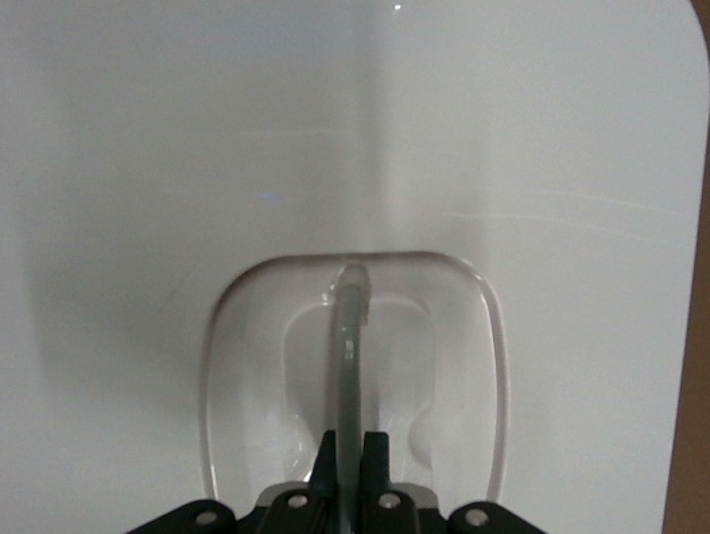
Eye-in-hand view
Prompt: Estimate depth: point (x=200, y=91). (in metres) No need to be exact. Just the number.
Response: 0.16

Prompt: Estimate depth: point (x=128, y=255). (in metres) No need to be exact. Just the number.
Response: 0.17

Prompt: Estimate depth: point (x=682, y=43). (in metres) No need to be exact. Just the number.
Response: 0.16

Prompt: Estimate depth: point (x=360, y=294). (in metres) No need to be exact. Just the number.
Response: 0.17

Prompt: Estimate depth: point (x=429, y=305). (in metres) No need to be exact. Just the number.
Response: 0.17

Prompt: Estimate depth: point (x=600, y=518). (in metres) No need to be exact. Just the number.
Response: 0.19

